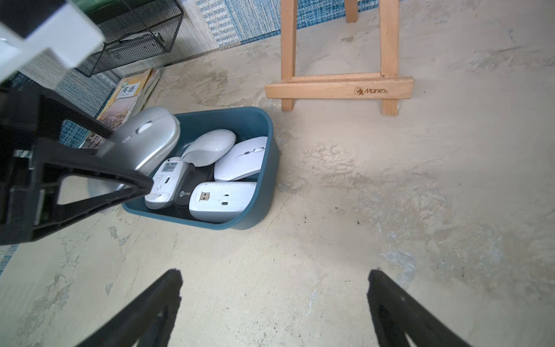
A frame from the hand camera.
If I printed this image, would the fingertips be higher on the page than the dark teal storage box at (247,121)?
No.
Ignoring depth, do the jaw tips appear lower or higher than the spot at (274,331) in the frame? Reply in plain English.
The jaw tips are higher in the frame.
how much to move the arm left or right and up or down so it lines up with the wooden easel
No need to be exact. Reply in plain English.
The in-plane displacement between the gripper axis and the wooden easel amounts to 0.13 meters right and 0.07 meters up.
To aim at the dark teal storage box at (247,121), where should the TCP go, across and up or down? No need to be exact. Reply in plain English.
To face the dark teal storage box head-on, the hand should translate 0.04 meters left and 0.02 meters up.
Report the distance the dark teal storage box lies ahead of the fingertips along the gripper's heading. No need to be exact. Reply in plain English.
Looking down the gripper's axis, the fingertips are behind the dark teal storage box by 0.24 meters.
